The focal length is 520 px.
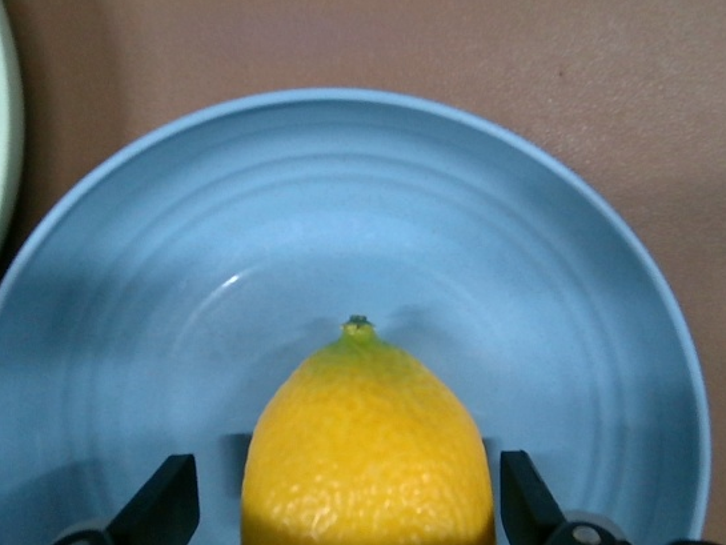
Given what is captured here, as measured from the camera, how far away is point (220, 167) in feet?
0.456

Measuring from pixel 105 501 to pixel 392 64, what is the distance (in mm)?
155

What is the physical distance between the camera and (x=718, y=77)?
14.4cm

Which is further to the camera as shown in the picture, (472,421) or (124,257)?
(124,257)

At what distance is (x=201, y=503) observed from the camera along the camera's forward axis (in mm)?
161

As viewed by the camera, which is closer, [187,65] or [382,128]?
[382,128]

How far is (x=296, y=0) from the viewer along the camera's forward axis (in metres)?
0.149

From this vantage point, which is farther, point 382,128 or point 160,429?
point 160,429

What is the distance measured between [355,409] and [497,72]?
0.104m

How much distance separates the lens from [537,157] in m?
0.123

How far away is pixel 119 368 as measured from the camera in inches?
6.03

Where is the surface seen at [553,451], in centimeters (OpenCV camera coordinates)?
(5.6, 5.2, 14.8)

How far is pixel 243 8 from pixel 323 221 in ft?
0.220

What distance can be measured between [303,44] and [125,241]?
0.075 m

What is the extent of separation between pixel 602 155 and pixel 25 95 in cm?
17.2

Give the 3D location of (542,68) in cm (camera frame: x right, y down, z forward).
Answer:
(5.2, -5.9, 14.7)

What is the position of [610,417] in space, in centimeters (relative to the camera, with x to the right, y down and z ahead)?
(7.0, 4.1, 14.2)

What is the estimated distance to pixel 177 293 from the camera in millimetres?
151

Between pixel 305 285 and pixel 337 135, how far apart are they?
0.044 metres

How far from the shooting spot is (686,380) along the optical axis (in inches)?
5.01

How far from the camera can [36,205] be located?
6.29 inches
